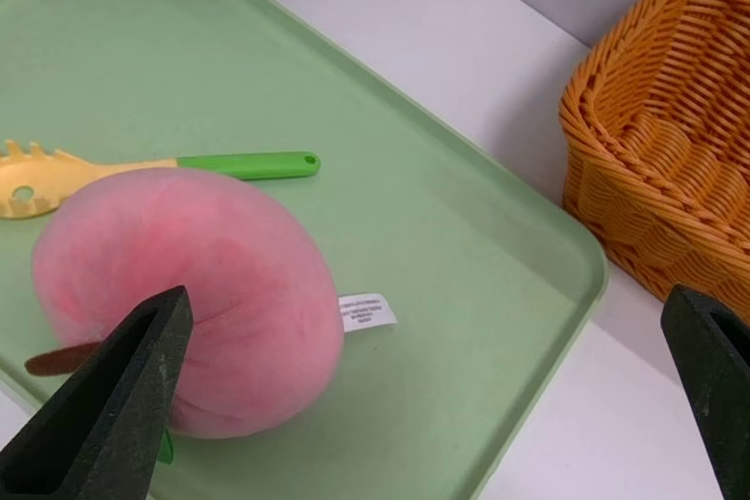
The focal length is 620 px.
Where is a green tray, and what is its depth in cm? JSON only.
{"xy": [131, 72], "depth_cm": 35.3}
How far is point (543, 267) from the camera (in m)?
0.360
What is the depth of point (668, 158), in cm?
40.7
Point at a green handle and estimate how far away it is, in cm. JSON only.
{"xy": [275, 164], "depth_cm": 33.3}
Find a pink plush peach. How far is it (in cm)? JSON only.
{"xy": [160, 229], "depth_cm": 21.7}
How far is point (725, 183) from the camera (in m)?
0.411
